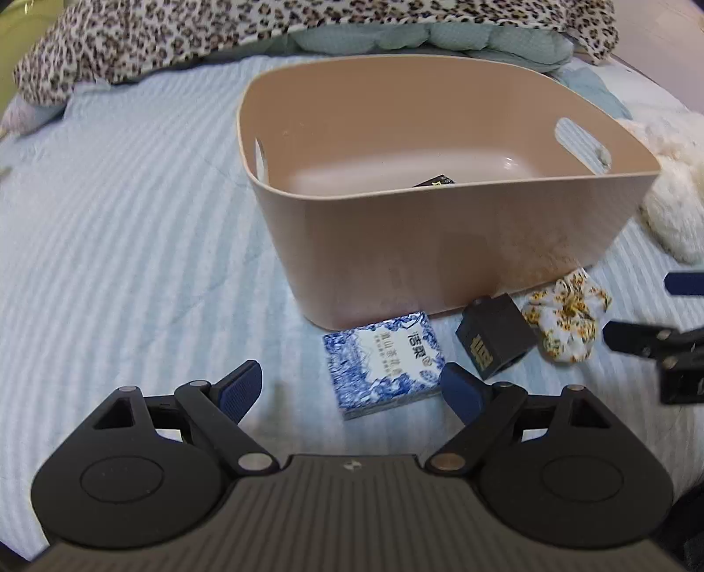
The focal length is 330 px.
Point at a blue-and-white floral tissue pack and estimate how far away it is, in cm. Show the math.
Location: (385, 364)
Endpoints: (332, 378), (440, 351)
Size in the image = √((440 − 332)² + (378 − 351)²) = 111 px
Actual size ≈ 6.1 cm
Distance from the camera = focal length × actual size ÷ size in the image = 330 × 6.1 ÷ 111 = 18.1 cm
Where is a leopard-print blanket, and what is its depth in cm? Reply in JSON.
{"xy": [150, 40], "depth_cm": 44.1}
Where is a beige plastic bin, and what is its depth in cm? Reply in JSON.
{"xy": [338, 140], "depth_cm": 28.7}
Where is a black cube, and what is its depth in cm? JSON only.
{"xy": [495, 334], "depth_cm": 17.5}
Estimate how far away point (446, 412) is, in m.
0.177
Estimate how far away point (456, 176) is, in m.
0.310
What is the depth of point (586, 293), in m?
0.200
